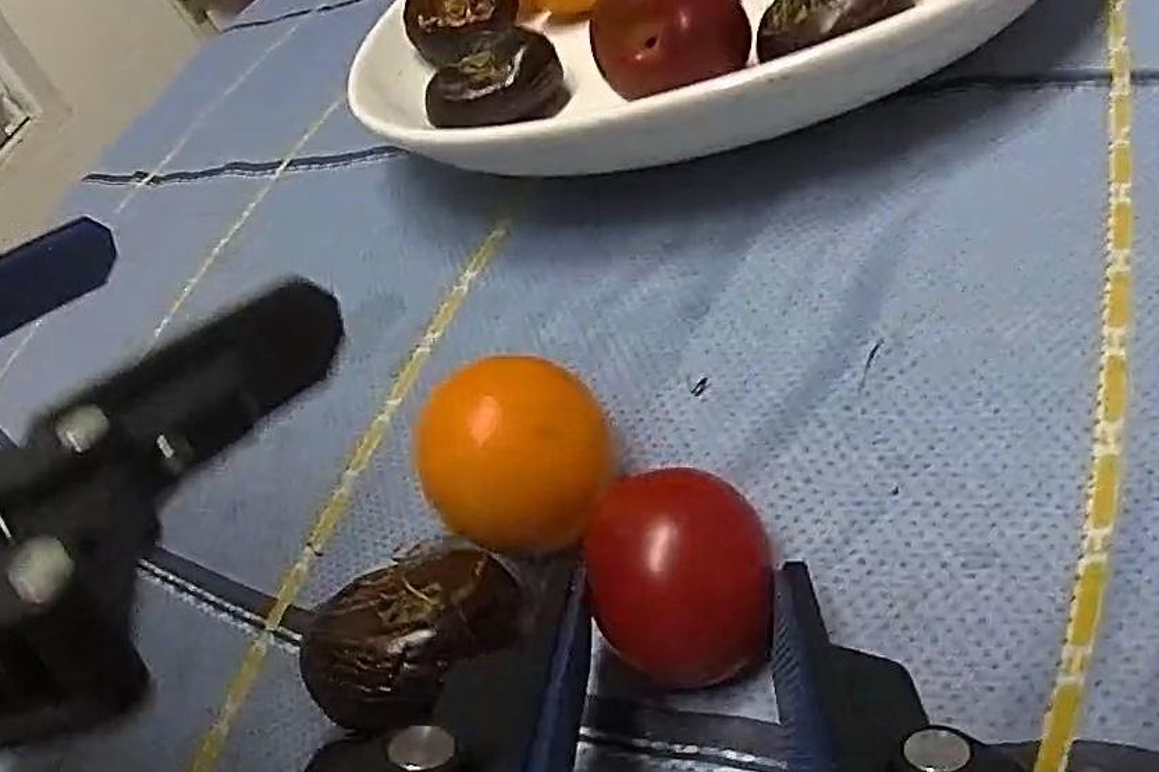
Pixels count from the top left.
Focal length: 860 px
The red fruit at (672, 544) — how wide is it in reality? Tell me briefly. Something like 1.0 in.
